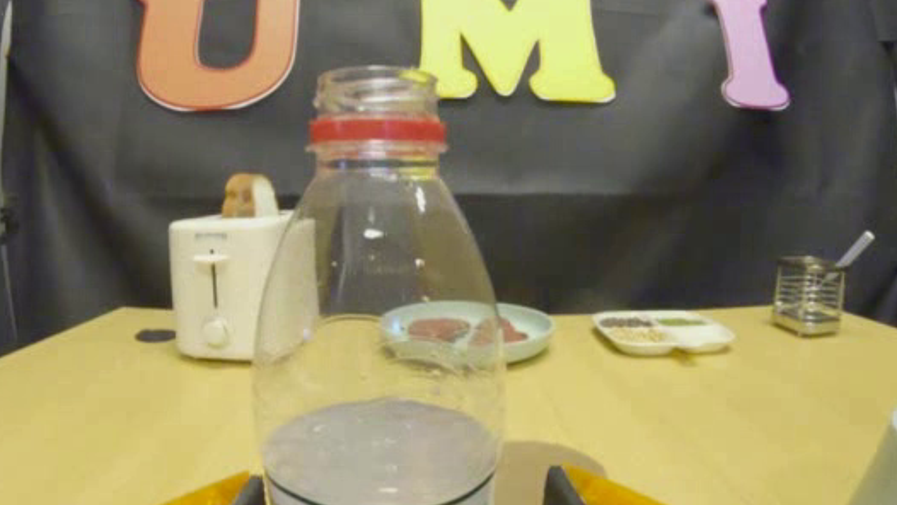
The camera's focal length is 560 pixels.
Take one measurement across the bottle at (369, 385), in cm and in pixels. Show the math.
Real size ≈ 5.9 cm
Edges: (254, 382), (501, 389)
Size in pixels = √((501 − 254)² + (389 − 382)²) = 247 px
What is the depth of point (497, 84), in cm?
81.6
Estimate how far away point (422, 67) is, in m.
0.813
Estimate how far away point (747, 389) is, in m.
0.417
